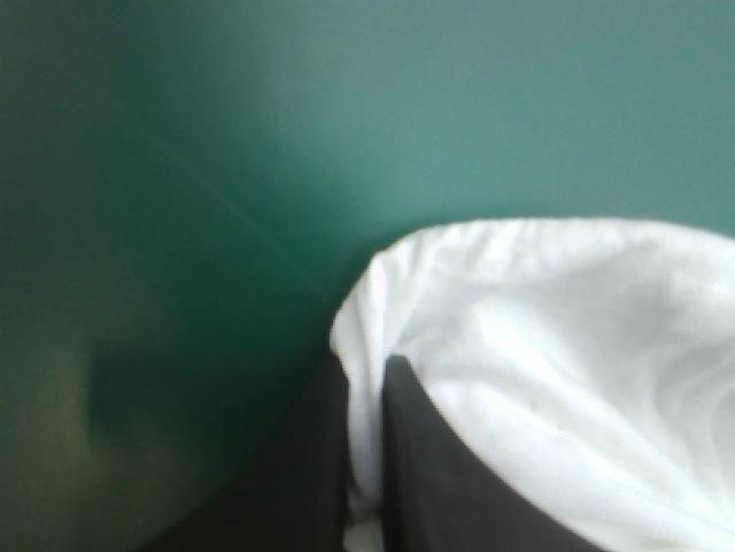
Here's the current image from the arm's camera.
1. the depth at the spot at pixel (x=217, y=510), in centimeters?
6.6 cm
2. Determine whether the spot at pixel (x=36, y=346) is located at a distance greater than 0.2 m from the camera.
nope
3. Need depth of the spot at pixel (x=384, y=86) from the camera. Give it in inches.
4.7 in
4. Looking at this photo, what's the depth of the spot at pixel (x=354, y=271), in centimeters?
12.2 cm
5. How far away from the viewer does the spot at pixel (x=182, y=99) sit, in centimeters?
11.6 cm
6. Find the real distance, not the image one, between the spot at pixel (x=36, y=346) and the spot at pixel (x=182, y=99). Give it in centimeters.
5.9 cm
